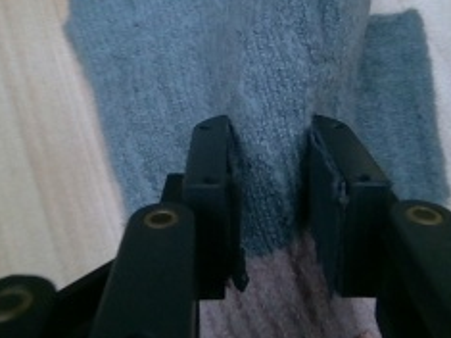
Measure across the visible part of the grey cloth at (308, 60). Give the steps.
Actual size ≈ 11.2 cm
Endpoints: (105, 131), (420, 22)
Size in the image = √((420 − 105)² + (131 − 22)²) = 333 px
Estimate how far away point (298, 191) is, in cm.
9.6
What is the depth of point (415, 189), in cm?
13.3
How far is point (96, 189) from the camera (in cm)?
14.6
